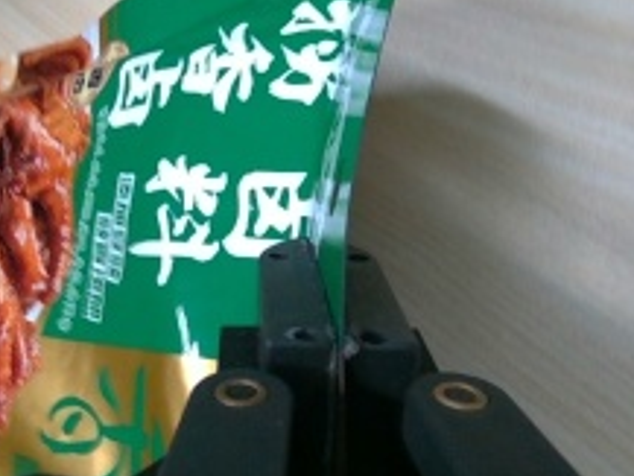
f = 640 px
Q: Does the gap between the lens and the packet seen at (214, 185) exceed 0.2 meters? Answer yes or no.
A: No.
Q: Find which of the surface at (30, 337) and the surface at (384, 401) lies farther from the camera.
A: surface at (30, 337)
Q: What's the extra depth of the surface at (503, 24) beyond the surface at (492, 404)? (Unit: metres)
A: 0.091
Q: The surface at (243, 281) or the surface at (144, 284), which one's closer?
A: surface at (243, 281)
